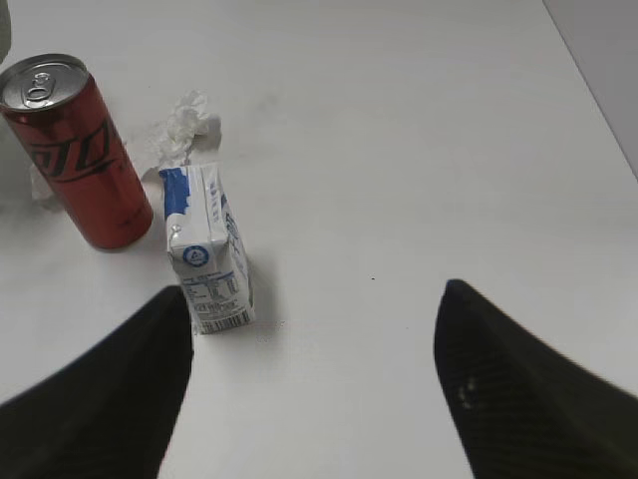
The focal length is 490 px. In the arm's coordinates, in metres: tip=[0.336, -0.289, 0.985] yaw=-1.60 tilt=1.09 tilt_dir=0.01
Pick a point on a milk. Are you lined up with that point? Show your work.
Milk: at (206, 255)
Where the gripper would land if lowered straight down: below the picture
Error right in the picture ≈ -0.063 m
Error up in the picture ≈ 0.093 m
Picture right, in the arm's axes = (cos(yaw), sin(yaw)) = (cos(-1.60), sin(-1.60)) = (-0.029, -1.000)
Picture up, in the arm's axes = (-sin(yaw), cos(yaw)) = (1.000, -0.029)
Move = error right × picture right + error up × picture up = -0.063 × (-0.029, -1.000) + 0.093 × (1.000, -0.029) = (0.095, 0.060) m
Target = tip + move = (0.336, -0.289) + (0.095, 0.060) = (0.431, -0.229) m
Length of the move = √(0.095² + 0.060²) = 0.112 m
Lined up (within 0.02 m)? 0.112 ≥ 0.02, so no
